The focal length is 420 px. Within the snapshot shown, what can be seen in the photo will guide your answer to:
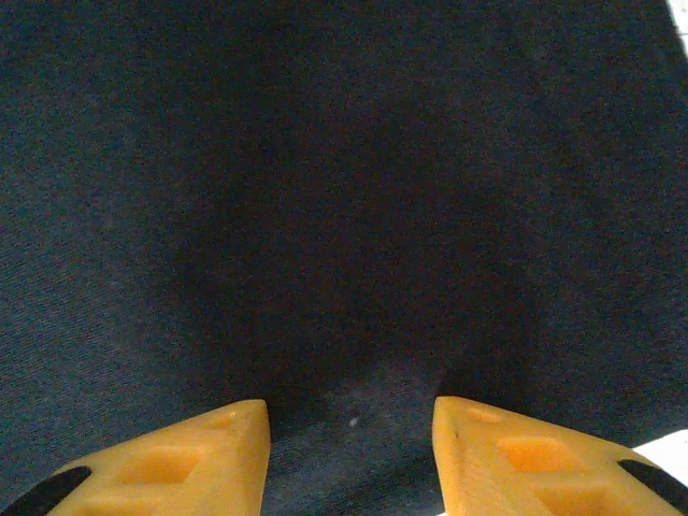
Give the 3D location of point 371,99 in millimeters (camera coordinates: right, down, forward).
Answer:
(5, -31, 83)

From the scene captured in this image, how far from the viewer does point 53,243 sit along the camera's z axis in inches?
3.60

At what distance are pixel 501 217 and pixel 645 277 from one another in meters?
0.035

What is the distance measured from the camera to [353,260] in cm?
9.1

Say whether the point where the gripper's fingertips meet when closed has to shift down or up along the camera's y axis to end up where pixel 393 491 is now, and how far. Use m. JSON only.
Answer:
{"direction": "down", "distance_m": 0.022}

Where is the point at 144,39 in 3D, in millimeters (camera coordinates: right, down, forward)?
(-40, -43, 82)

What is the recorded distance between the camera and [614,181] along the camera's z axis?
0.085 m

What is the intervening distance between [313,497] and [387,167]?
82 mm

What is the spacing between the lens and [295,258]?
9.1cm

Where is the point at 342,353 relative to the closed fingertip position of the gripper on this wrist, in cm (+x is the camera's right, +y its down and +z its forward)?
(-0.2, -1.4, 0.2)

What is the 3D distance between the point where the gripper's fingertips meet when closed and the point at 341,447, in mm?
13

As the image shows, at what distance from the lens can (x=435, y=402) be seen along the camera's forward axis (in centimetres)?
9.4

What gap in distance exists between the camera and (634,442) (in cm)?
9.8

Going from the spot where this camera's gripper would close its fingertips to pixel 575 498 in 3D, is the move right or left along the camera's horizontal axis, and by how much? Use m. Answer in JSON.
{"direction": "right", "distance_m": 0.031}

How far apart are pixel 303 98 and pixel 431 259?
0.042 meters

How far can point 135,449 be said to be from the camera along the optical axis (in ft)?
0.224

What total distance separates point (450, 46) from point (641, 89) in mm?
38

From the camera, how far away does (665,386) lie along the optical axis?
9.5 cm

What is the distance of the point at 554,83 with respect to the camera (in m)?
0.081

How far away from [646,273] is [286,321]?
0.079m

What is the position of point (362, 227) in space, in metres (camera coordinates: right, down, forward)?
(0.003, -0.006, 0.089)

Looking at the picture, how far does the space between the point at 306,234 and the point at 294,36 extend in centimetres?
3.9
